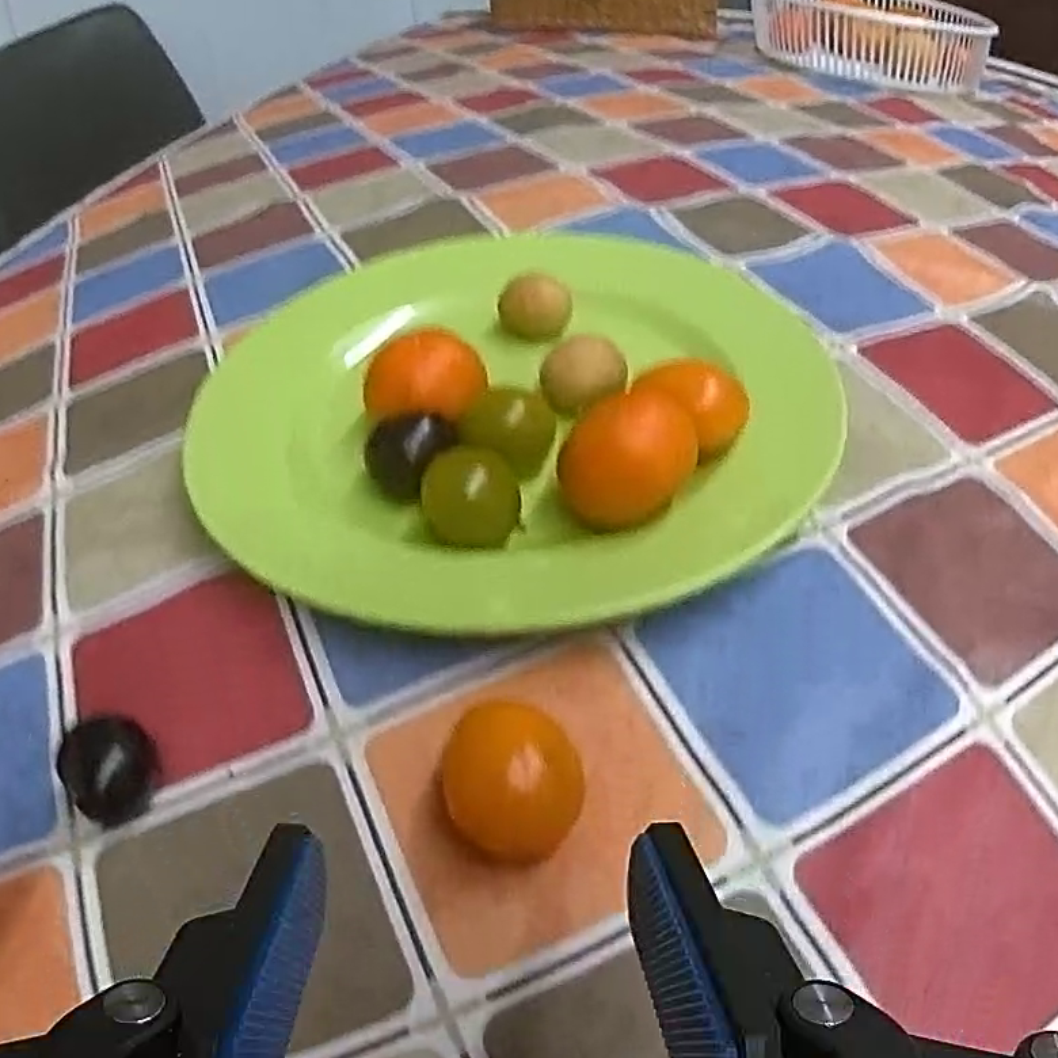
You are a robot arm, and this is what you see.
[request] If you stuck a marker halfway between the loose dark plum and the loose orange at (x=513, y=780), which side of the marker would the loose orange at (x=513, y=780) be on, left or right?
[reply] Right
[request] In image coordinates where x increases rightward, what sign, positive or negative, does the horizontal displacement from the loose orange at (x=513, y=780) to the loose dark plum have?
[reply] Negative
[request] If the white basket at (x=868, y=31) were pushed a little toward the right edge of the frame, would it get farther from the centre?
[reply] Yes
[request] If the white basket at (x=868, y=31) were pushed sideways toward the image's nearest edge, would it go left or right?
[reply] Right
[request] To shove the green plate at (x=276, y=486) toward the middle of the image, which side of it do you press on, left or right?
[reply] Left
